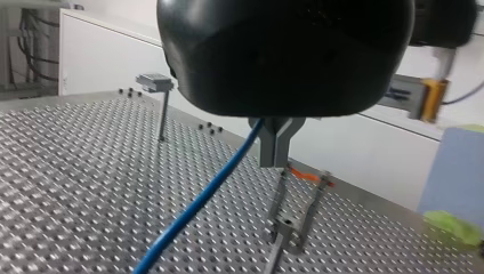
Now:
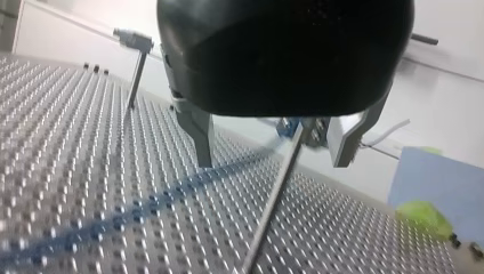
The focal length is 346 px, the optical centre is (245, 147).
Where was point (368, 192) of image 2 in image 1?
[409, 176]
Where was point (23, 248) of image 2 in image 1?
out of view
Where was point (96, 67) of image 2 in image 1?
[130, 90]
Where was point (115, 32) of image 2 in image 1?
[138, 79]
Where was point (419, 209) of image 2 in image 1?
[445, 219]
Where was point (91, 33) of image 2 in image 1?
[126, 38]
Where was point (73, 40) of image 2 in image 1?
[111, 46]
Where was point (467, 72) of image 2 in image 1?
out of view
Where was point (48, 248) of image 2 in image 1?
out of view
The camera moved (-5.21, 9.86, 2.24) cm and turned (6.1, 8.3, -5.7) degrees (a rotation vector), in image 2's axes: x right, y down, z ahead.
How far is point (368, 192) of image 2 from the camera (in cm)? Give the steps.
Same point in image 1: (409, 176)
Lens distortion: small
With the camera's turn undone = (409, 176) rotated by (-6.1, -8.3, 5.7) degrees = (348, 224)
Parallax in y = 224 - 192 = 32 px
Pixels from centre = 224 - 147 = 77 px
Depth = (focal length * move down - pixels from centre * move ahead) / parallax = (346 * 9.86 - 77 * 2.24) / 32 = (3411.56 - 172.48) / 32 = 3239.08 / 32 = 101.2 cm
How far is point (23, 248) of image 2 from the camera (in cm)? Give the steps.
Same point in image 1: out of view, so can't triangulate
Depth ~ 19.8 cm
